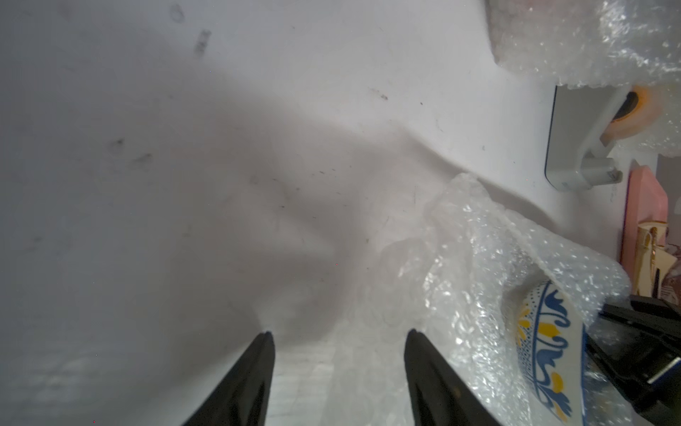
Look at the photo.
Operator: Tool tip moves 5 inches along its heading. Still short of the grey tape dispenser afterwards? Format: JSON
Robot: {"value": true}
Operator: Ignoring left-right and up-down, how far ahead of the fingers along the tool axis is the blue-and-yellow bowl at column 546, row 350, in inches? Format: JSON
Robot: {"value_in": 1.7}
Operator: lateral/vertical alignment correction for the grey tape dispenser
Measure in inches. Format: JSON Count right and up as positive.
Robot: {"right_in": 8.7, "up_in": 2.0}
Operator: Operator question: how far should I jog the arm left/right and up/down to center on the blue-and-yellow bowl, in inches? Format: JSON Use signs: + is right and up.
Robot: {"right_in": 5.6, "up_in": -2.7}
